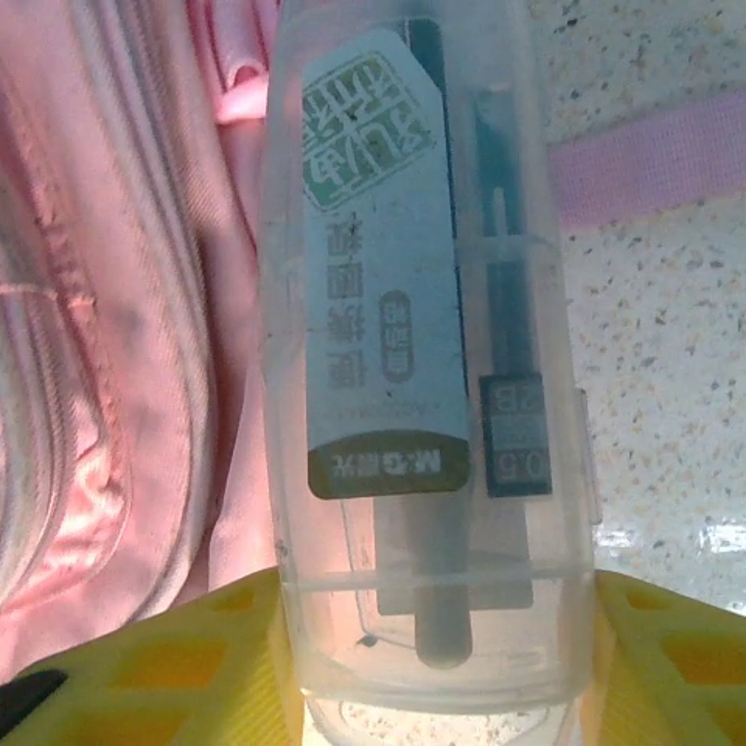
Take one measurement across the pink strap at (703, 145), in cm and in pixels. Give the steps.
Real size: about 2.7 cm
Edges: (692, 103), (717, 195)
Size in pixels = sqrt((717 - 692)^2 + (195 - 103)^2) = 95 px
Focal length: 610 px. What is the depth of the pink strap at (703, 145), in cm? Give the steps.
Distance = focal length * real size / size in pixels = 610 * 2.7 / 95 = 17.3 cm
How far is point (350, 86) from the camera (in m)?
0.08
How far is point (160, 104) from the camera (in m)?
0.13
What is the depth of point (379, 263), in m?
0.08
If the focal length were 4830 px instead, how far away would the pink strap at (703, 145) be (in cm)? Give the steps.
Distance = focal length * real size / size in pixels = 4830 * 2.7 / 95 = 137.3 cm
